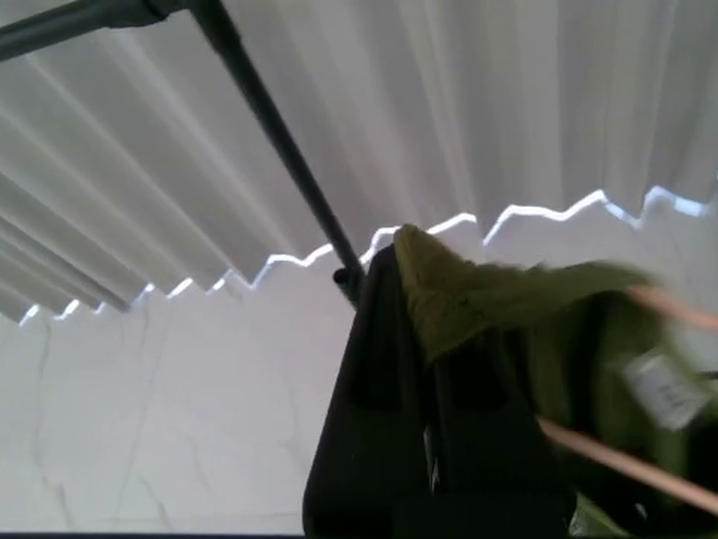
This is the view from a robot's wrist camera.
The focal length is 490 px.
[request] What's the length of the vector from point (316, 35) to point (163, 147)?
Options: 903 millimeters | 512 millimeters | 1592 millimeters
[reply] 512 millimeters
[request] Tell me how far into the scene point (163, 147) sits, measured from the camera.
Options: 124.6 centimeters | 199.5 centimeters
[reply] 124.6 centimeters
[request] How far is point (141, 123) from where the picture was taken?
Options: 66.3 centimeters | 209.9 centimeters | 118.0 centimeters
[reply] 118.0 centimeters
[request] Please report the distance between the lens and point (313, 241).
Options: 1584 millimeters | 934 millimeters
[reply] 1584 millimeters
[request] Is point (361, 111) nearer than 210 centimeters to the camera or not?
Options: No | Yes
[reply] Yes
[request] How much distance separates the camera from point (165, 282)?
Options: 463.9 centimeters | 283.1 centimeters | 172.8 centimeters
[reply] 172.8 centimeters
